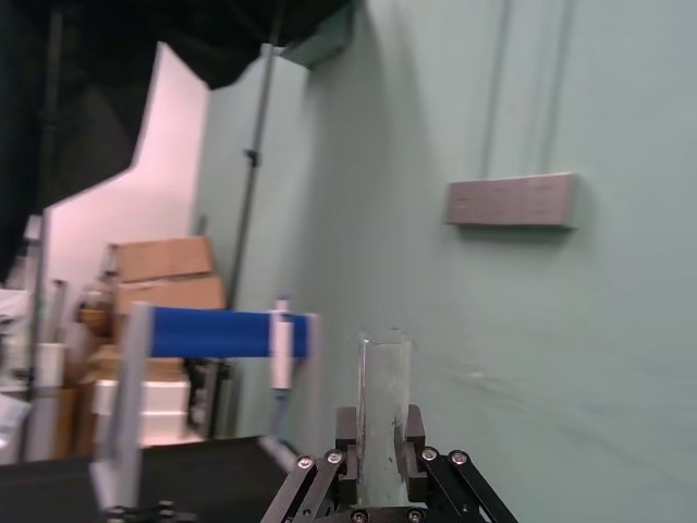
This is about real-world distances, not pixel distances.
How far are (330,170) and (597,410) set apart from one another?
38.91 inches

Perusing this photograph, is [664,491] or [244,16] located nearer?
[664,491]

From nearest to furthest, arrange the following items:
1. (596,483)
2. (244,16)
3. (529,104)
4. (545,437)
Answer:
(596,483)
(545,437)
(529,104)
(244,16)

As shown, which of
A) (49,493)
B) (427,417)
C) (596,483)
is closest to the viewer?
(49,493)

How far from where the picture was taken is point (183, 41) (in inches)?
43.87

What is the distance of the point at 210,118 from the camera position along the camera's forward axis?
249.5 centimetres

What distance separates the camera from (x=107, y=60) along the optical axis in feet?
3.619

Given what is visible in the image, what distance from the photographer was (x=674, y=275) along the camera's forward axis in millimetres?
595

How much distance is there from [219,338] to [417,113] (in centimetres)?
74.0

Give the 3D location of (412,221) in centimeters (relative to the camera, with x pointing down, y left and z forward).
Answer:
(-11.3, -14.3, 103.5)

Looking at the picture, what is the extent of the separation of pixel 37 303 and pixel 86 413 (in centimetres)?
115.9

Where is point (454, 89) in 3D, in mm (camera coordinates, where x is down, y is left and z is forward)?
(-406, -231, 970)

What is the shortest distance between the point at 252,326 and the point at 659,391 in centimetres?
59.7

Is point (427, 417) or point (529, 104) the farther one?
point (427, 417)

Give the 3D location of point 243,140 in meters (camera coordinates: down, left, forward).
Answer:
(-0.611, 0.520, 2.034)

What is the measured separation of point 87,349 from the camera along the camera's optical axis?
2031 mm

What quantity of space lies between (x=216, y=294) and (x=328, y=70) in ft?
3.227

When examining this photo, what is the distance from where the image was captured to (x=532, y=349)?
754 millimetres

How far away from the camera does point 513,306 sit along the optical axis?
31.20 inches

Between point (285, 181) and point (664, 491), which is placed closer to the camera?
point (664, 491)

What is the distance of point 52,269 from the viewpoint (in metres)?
2.289

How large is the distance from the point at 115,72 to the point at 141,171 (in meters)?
1.466

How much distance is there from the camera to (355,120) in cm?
127.6
